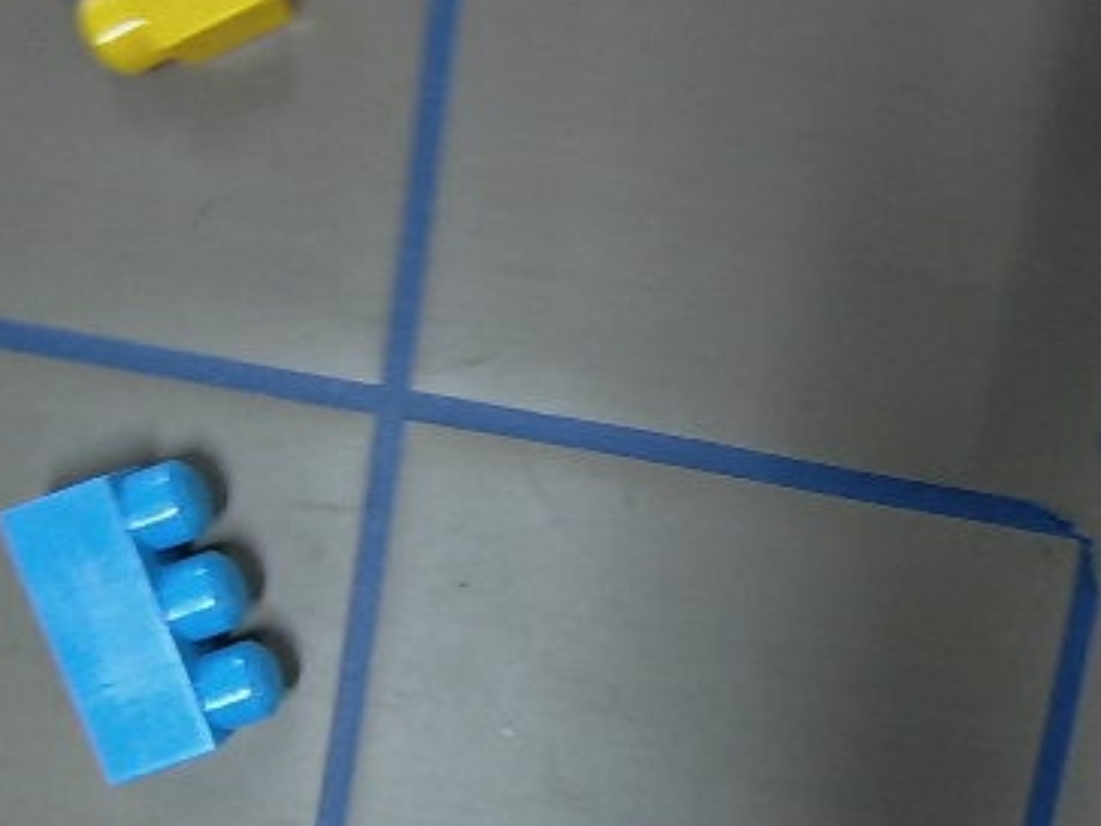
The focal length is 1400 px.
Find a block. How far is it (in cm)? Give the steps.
Location: (137, 609)
Endpoints: (91, 478), (202, 753)
Apparent size = sqrt((202 - 91)^2 + (753 - 478)^2) = 297 px
True size: about 9.5 cm
Depth = focal length * true size / apparent size = 1400 * 9.5 / 297 = 44.8 cm
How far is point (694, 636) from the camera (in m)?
0.478
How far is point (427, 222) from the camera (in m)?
0.462
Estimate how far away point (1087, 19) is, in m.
0.455
